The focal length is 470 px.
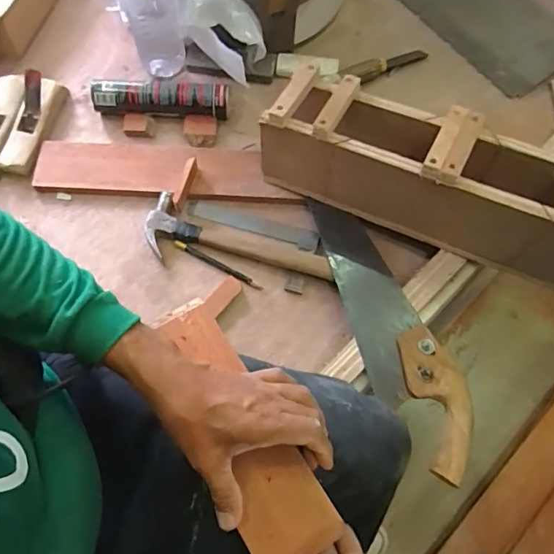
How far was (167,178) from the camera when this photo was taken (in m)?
0.696

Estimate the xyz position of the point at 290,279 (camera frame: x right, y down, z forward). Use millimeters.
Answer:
(18, 6, 661)

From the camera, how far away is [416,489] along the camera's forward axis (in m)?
0.863

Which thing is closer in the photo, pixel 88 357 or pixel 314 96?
pixel 88 357

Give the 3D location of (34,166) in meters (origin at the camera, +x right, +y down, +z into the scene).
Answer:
(-0.369, -0.167, 0.707)

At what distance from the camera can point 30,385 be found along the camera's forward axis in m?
0.368

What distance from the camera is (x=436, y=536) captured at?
81.8cm

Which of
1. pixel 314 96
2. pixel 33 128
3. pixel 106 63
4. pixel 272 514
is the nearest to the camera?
pixel 272 514

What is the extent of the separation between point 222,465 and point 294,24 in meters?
0.686

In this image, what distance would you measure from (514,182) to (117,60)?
65.8 cm

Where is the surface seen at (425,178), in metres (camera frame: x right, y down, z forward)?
(0.171, -0.112, 0.566)

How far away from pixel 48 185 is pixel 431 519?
2.819 ft

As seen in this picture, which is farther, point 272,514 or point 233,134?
point 233,134

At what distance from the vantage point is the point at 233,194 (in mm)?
711

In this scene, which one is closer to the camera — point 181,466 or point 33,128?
point 181,466

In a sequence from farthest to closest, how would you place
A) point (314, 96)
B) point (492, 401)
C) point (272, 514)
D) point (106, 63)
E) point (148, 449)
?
point (492, 401), point (106, 63), point (314, 96), point (148, 449), point (272, 514)

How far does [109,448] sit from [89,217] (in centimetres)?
37.7

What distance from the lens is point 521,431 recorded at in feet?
2.969

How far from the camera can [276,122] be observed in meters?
0.598

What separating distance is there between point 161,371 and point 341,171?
370 mm

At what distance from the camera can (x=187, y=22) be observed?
2.244 ft

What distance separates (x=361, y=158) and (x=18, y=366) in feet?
1.444

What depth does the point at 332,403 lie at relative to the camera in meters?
0.470
